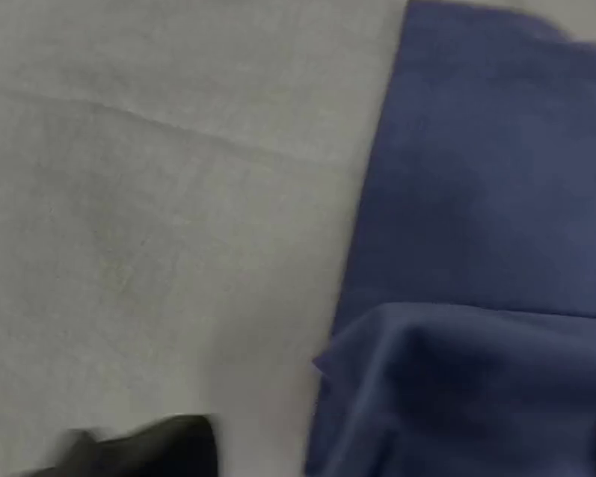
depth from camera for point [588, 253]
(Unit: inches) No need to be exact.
About 5 in.
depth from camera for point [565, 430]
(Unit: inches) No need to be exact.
About 5 in.
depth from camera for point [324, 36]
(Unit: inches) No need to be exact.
About 8 in.
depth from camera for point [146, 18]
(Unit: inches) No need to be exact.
About 10 in.
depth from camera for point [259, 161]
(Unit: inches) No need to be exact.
About 7 in.
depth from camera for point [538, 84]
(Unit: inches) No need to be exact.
About 7 in.
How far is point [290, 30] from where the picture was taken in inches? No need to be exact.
About 9 in.
